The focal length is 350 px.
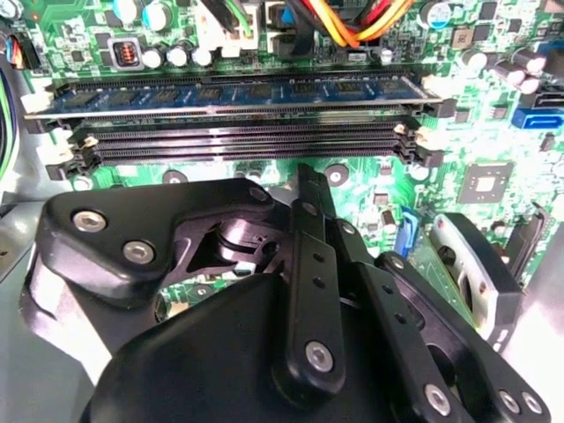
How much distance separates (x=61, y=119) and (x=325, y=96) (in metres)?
0.10

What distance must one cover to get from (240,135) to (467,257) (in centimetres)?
9.9

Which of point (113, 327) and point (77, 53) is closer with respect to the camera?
point (113, 327)

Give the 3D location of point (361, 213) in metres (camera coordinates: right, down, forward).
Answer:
(0.040, 0.002, 0.174)

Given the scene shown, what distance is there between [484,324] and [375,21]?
10.3 cm

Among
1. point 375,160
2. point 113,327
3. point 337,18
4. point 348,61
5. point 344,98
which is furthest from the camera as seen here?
point 375,160

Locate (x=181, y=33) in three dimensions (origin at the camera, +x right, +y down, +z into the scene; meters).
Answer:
(-0.037, -0.064, 0.126)

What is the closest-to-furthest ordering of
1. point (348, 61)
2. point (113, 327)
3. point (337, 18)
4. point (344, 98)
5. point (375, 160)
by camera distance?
point (113, 327) < point (337, 18) < point (344, 98) < point (348, 61) < point (375, 160)

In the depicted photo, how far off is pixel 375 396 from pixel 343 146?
0.10 metres

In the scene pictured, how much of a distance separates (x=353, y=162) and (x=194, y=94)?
76 millimetres

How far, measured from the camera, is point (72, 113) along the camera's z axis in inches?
4.39

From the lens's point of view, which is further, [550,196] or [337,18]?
[550,196]

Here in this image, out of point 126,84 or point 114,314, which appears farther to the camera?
point 126,84

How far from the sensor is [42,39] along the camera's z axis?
12.6cm

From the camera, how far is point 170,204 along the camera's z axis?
8.6 cm

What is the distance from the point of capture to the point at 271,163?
0.16 metres

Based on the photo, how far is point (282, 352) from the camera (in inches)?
2.51

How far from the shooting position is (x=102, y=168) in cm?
15.8

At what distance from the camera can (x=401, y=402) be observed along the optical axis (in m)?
0.07

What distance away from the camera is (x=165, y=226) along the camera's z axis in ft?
0.26

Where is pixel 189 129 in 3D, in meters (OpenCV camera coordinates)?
(-0.037, -0.033, 0.142)

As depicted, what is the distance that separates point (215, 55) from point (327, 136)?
53 millimetres

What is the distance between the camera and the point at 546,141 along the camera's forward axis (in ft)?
0.49
